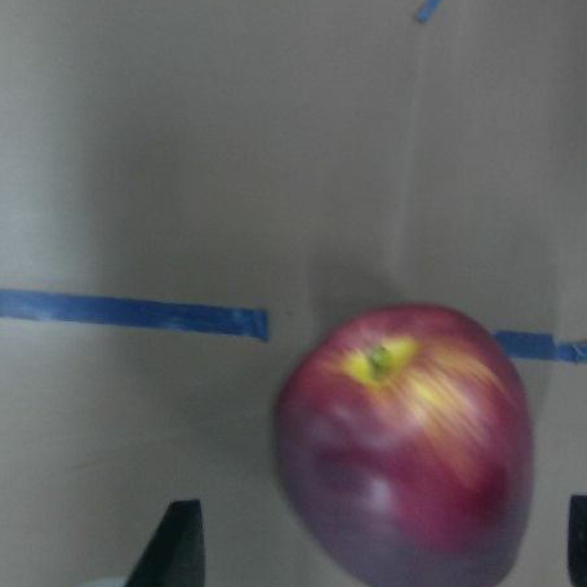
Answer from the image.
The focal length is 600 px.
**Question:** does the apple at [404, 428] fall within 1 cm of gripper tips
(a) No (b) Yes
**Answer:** (a) No

